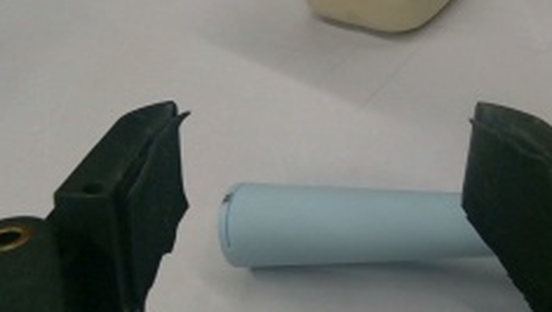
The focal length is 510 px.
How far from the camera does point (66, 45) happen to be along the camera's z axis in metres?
0.36

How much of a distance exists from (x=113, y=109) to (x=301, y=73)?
10.8cm

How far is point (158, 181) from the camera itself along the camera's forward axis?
0.286 feet

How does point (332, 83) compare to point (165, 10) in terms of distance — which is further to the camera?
point (165, 10)

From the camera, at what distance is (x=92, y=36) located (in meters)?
0.36

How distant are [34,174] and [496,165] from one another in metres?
0.24

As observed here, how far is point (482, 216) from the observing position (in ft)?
0.32

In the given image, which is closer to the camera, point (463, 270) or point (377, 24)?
point (463, 270)

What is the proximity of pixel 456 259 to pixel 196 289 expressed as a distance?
3.70 inches

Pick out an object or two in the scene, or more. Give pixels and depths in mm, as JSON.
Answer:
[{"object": "round blue shaft", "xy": [339, 226], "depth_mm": 162}]

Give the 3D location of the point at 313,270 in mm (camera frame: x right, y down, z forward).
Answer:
(14, 41, 185)

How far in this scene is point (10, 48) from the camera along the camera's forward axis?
1.242 ft

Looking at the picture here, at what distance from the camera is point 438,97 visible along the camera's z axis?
0.23 meters

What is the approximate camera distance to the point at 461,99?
22.4 centimetres

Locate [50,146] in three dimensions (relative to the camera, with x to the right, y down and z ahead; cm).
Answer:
(-12.2, -0.5, 27.8)

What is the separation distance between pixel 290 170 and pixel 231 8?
159 mm

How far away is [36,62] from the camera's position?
0.35 meters
